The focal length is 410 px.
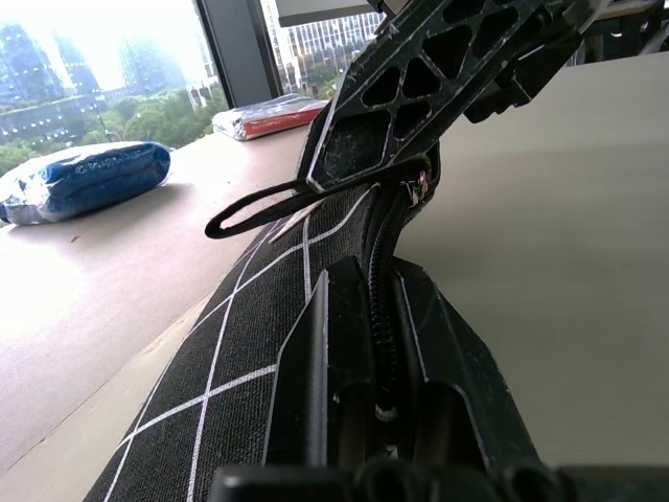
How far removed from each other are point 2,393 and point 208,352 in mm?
146

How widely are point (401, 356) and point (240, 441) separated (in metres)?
0.05

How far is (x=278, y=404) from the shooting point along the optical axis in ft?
0.21

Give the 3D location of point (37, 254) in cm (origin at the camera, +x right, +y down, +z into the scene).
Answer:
(-26.9, -0.2, 36.5)

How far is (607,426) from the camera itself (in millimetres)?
117

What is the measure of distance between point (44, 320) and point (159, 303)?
0.08 meters

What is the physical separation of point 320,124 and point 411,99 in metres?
0.03

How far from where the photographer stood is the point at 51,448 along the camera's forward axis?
16.0 cm

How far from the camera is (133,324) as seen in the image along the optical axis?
0.743 ft

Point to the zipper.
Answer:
[384, 298]

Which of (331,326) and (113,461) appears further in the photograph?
(113,461)

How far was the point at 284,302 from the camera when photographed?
0.395 feet

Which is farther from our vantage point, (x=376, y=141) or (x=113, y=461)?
(x=113, y=461)

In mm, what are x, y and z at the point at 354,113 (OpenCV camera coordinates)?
(5, -33, 95)

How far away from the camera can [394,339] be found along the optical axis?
73mm

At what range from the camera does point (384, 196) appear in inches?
3.95

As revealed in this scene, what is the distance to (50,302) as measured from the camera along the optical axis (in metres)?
0.27

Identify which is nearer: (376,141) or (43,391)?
(376,141)
